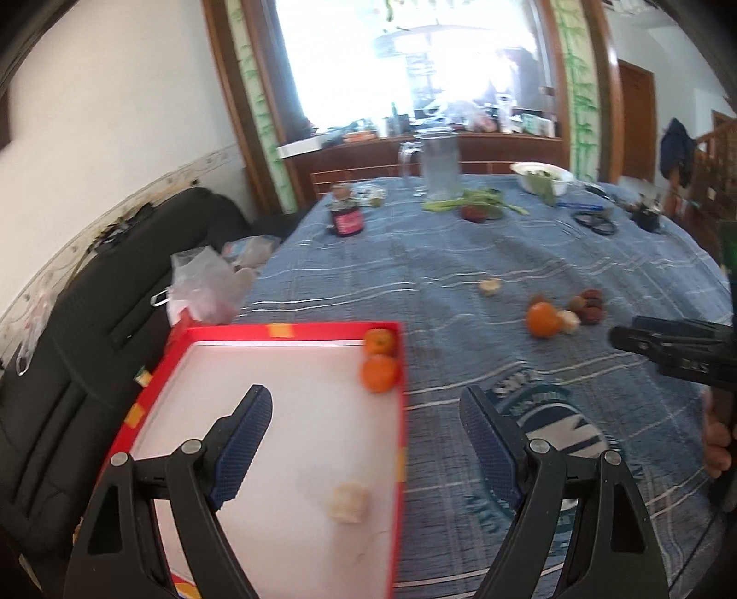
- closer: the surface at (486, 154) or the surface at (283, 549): the surface at (283, 549)
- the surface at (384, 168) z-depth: 1.04 meters
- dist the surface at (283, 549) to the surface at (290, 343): 0.20 meters
